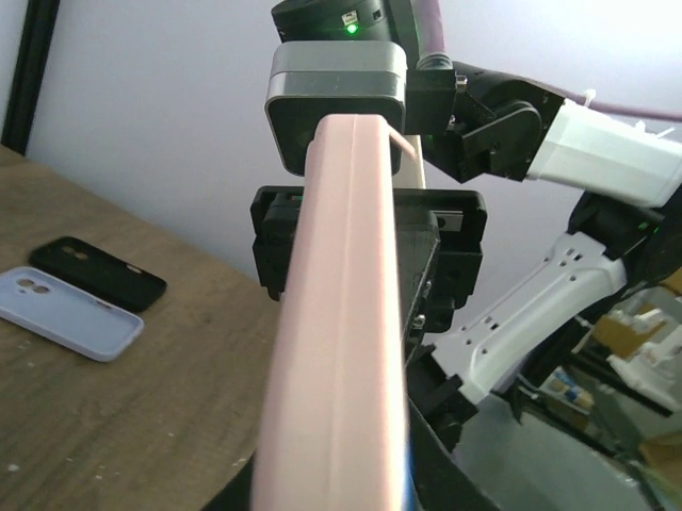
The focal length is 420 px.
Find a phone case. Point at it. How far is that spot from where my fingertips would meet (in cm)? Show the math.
Where the fingertips would meet: at (347, 411), depth: about 9.5 cm
Phone case: at (67, 258), depth: about 52.7 cm
Ahead = object depth - fingertip depth = 52.7 - 9.5 = 43.2 cm
Right of the fingertips: about -35.4 cm
Down from the fingertips: about -3.6 cm
Total distance = sqrt(ahead^2 + right^2 + down^2) = sqrt(43.2^2 + (-35.4)^2 + (-3.6)^2) = 56.0 cm
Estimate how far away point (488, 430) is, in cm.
66.1
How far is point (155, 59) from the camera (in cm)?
69.1
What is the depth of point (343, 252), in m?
0.076
